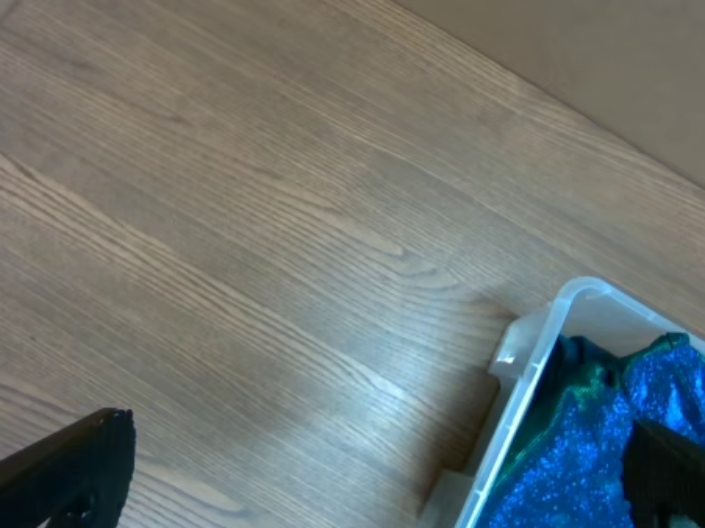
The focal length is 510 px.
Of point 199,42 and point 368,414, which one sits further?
point 199,42

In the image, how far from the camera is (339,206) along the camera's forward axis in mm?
527

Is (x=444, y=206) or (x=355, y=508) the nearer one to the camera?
(x=355, y=508)

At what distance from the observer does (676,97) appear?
0.50 metres

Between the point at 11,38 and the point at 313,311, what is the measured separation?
1.358ft

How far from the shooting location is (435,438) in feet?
1.61

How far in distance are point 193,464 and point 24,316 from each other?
8.06 inches

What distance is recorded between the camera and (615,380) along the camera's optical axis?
380mm

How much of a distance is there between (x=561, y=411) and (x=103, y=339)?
0.40 m

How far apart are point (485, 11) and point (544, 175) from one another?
18.8 centimetres

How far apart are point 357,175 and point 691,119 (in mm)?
356

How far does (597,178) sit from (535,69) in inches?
5.68

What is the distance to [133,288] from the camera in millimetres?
488

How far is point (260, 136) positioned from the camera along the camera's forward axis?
533 millimetres

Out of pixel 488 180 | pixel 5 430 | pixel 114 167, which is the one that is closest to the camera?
pixel 5 430

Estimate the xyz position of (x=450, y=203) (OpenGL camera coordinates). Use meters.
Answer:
(0.106, 0.065, -0.542)

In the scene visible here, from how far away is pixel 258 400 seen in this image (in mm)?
480

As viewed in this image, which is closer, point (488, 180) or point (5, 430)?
point (5, 430)

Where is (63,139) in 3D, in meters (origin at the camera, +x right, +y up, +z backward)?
(-0.284, 0.123, -0.510)

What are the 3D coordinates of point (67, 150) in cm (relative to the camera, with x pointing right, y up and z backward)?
(-27.9, 11.1, -50.8)

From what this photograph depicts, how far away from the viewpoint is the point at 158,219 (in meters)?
0.50

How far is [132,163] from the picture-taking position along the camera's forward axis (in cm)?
51.2

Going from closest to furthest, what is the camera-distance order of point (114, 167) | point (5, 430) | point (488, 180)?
1. point (5, 430)
2. point (114, 167)
3. point (488, 180)
